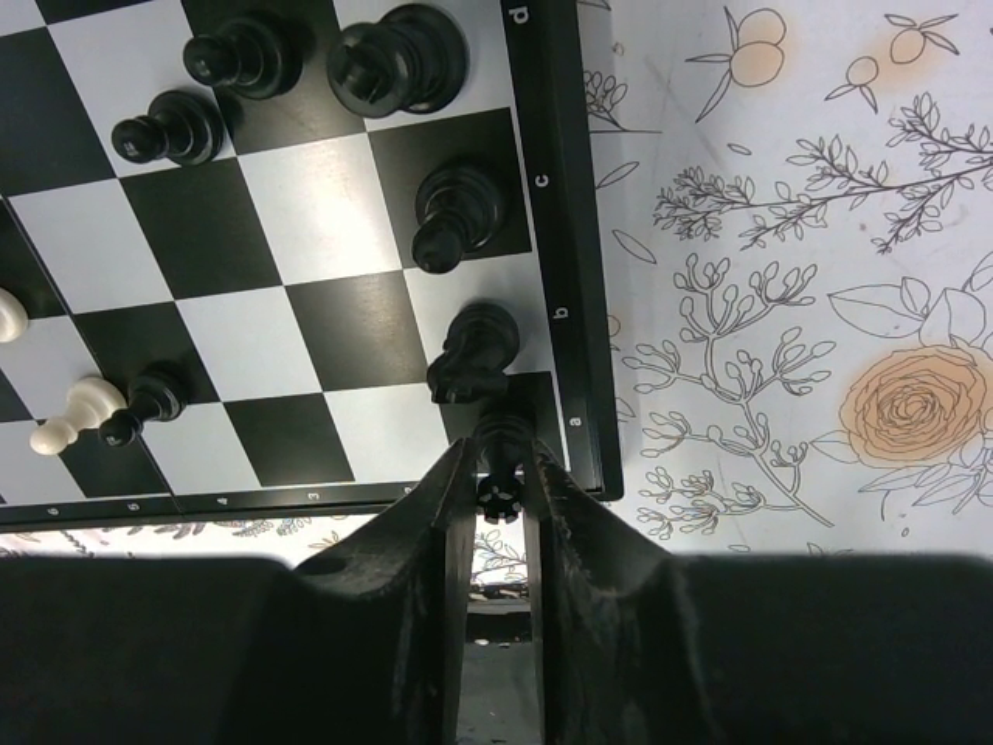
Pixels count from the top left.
Q1. In this image, how far are the gripper's fingertips from the black pawn at x=180, y=131? [cm]
A1. About 10cm

Q2. Okay so which is closer to the fingers, the white pawn at x=95, y=399 or the board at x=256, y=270?
A2. The board

